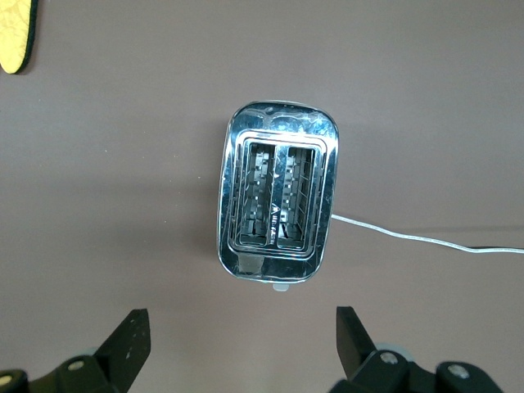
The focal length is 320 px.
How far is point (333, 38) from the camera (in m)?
0.568
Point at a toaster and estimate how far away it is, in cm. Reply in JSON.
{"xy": [277, 201], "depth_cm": 42.9}
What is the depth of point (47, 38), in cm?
56.4
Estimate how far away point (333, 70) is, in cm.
57.7
